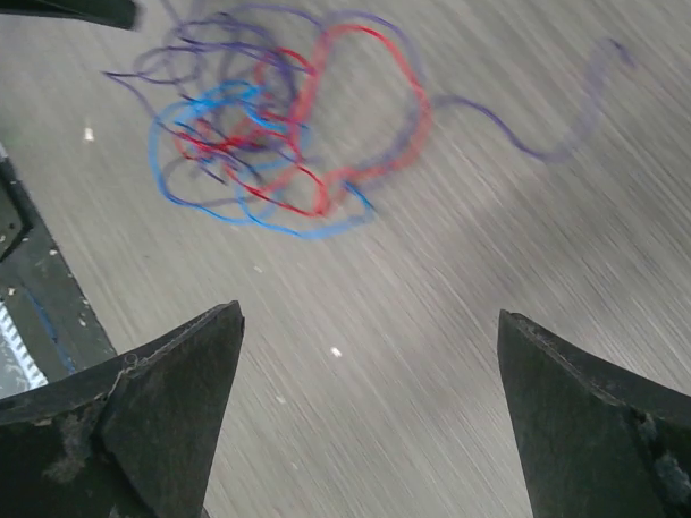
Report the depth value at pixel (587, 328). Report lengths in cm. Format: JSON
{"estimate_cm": 25.2}
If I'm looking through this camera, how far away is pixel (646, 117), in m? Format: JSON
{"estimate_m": 0.228}
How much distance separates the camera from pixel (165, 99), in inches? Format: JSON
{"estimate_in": 14.7}
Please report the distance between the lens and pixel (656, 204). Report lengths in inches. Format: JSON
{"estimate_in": 9.0}
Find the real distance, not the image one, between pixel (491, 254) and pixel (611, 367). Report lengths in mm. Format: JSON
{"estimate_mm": 182}
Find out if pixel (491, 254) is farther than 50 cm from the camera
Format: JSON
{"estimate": false}
